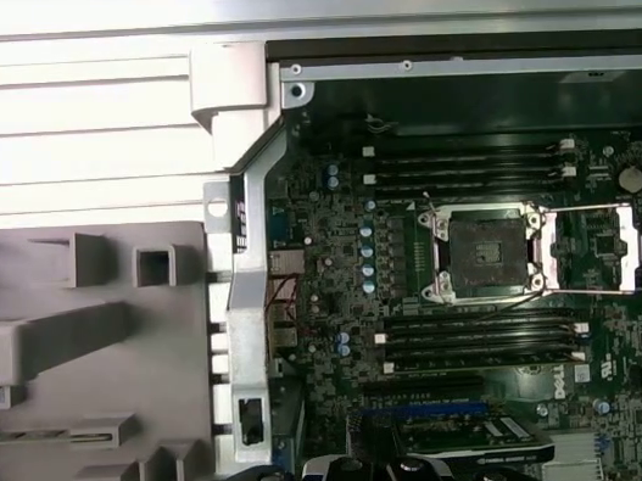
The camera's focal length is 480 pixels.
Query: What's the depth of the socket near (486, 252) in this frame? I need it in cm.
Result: The socket near (486, 252) sits about 36 centimetres away.
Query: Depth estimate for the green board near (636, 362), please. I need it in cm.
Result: Somewhere near 35 centimetres.
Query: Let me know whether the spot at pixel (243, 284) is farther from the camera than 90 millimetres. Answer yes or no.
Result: Yes.
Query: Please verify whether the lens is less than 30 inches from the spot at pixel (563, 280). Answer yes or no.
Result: Yes.
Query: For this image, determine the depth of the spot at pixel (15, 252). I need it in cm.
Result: Around 38 centimetres.
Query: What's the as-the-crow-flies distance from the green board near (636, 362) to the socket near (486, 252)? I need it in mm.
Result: That's roughly 144 millimetres.
